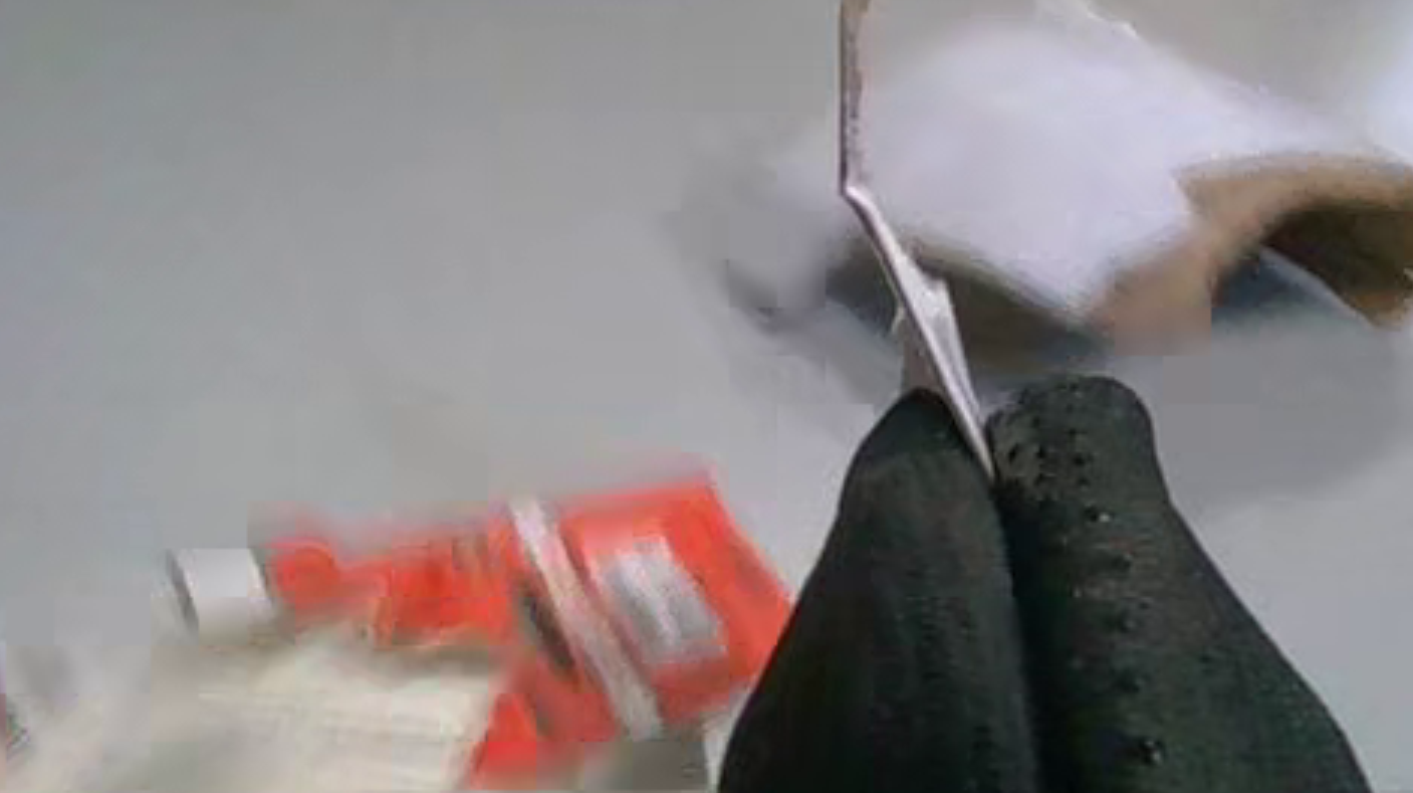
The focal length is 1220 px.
width of the barcode label in scene (cm) ... 1.8
the barcode label z distance from camera (cm) ... 24.9
